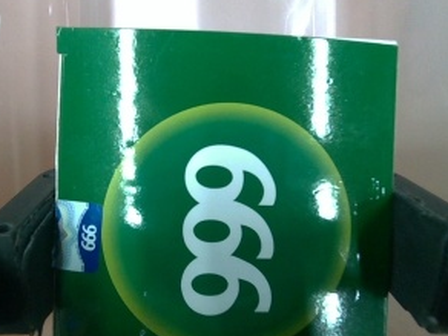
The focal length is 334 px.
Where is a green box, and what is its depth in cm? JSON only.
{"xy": [229, 201], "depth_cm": 7.4}
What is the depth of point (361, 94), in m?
0.074
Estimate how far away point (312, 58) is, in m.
0.073
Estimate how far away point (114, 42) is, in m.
0.073
